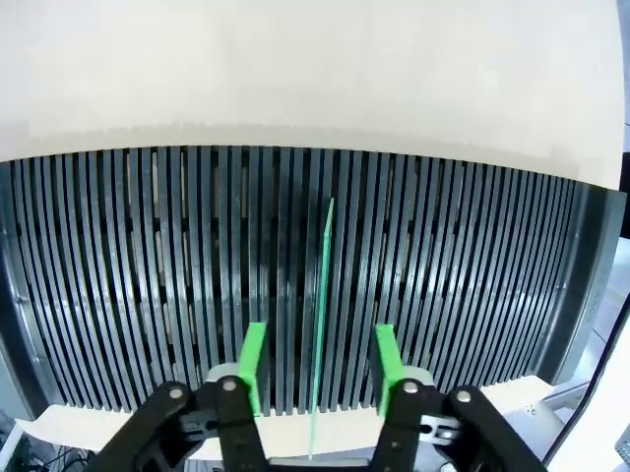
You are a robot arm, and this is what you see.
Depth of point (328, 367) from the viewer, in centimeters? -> about 22.3 centimeters
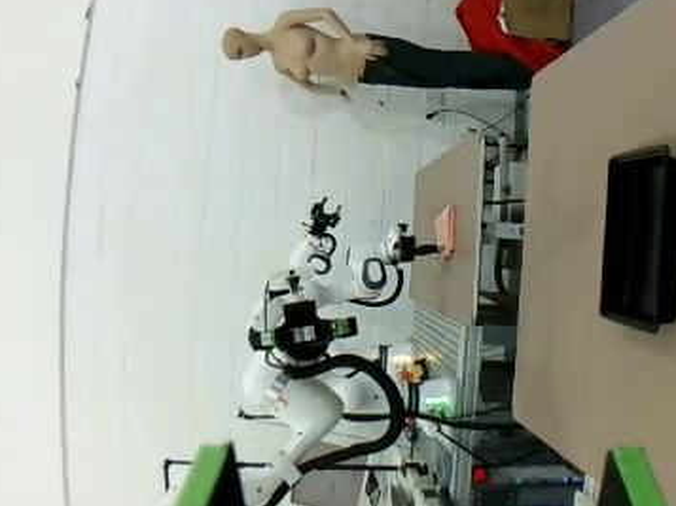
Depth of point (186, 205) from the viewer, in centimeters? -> about 361.2 centimeters
